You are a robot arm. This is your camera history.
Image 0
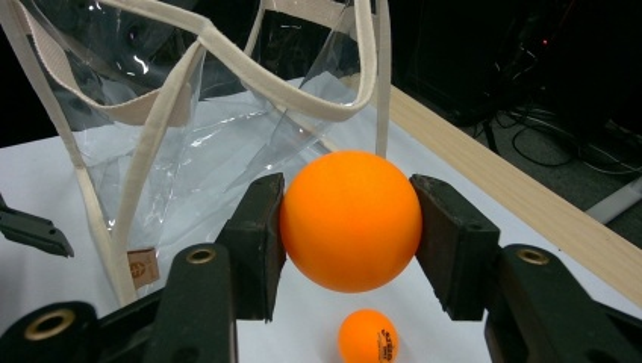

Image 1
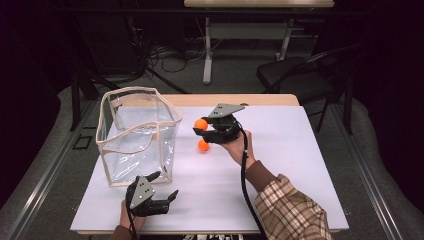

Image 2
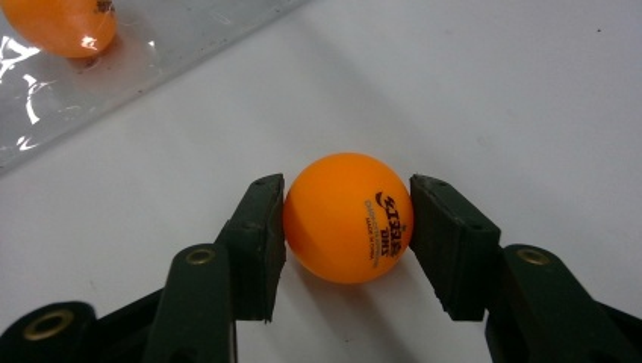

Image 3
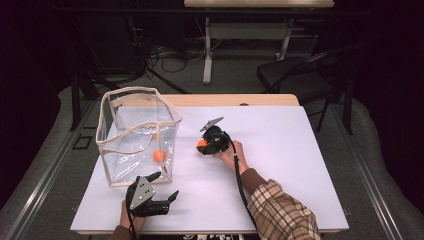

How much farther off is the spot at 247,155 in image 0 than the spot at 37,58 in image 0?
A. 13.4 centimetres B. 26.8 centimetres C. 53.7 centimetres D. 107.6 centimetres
A
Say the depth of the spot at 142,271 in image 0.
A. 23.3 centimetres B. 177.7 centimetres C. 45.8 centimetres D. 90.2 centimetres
A
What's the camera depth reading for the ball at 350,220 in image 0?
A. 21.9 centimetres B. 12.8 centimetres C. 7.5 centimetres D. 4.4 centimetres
C
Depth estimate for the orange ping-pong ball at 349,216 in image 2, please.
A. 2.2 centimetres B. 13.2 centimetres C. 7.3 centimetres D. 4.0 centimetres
C
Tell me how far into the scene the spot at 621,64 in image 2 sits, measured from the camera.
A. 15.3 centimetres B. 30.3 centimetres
A
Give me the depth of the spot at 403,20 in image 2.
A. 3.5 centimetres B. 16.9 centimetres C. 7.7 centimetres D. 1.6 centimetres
B
